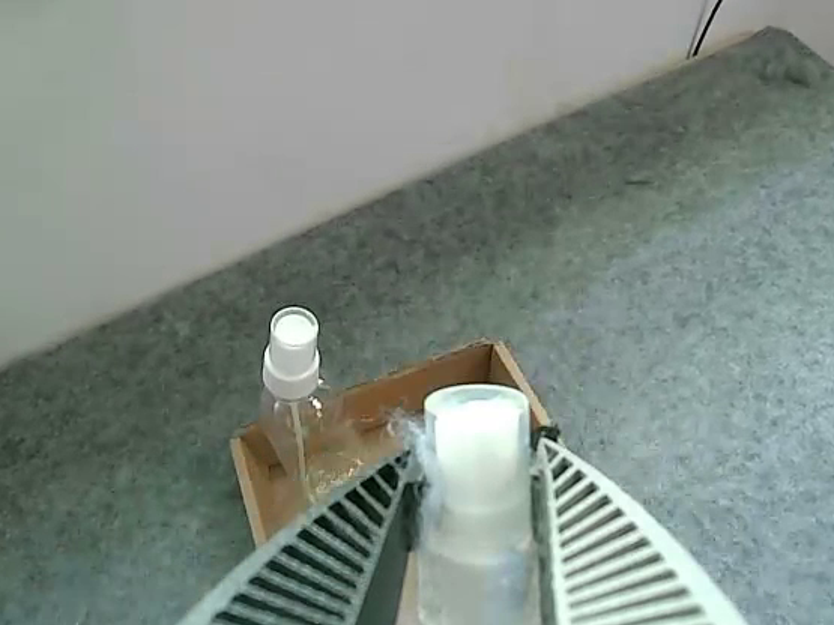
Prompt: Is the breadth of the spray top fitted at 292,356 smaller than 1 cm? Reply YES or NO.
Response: NO

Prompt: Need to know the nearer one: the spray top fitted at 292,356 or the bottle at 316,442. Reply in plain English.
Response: Out of the spray top fitted at 292,356 and the bottle at 316,442, closest to the camera is the spray top fitted.

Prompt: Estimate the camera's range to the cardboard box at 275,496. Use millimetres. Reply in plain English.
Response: In camera coordinates, the cardboard box at 275,496 has a depth of 368 mm.

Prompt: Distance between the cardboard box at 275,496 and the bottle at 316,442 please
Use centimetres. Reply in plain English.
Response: The cardboard box at 275,496 and the bottle at 316,442 are 6.1 cm apart.

